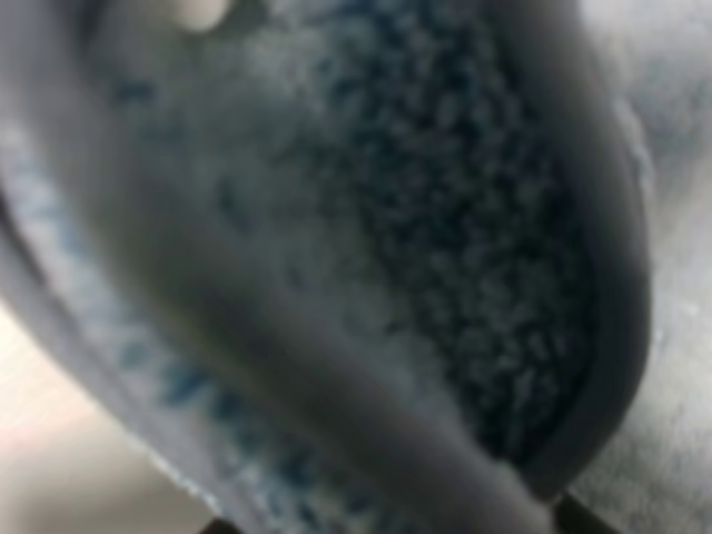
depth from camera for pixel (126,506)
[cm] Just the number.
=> 13.5
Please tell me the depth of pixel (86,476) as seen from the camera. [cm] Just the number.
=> 13.2
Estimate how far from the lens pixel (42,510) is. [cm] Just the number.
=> 13.0
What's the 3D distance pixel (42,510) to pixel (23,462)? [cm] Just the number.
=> 1.0
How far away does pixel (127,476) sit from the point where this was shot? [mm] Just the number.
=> 134
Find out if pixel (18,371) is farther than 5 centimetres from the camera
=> yes
